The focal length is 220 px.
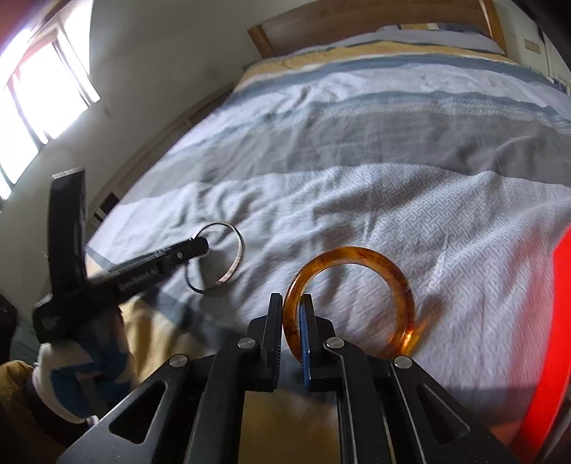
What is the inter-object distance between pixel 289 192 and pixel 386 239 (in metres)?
0.115

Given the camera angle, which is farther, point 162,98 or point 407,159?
point 162,98

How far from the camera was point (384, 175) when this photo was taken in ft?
0.586

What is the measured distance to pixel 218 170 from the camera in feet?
1.130

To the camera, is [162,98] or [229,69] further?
[229,69]

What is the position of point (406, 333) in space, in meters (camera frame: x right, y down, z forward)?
(0.063, 0.049, 0.100)

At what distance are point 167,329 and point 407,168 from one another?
274mm

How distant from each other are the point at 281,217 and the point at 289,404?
156mm

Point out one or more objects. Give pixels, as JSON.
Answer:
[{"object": "silver bangle", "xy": [237, 260]}, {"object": "amber bangle", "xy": [392, 271]}]

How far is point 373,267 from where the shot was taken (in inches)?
4.43

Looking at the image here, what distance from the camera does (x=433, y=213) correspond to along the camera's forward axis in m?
0.144

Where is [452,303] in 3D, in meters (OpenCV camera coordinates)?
(0.097, 0.036, 0.103)

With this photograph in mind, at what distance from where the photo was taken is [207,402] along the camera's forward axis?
4.7 cm

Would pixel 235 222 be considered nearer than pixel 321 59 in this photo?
Yes

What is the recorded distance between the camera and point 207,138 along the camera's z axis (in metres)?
0.576

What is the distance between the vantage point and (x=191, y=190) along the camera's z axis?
33.0cm

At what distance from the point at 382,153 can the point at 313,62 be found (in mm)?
1078

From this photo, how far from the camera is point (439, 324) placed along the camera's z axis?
0.100 metres
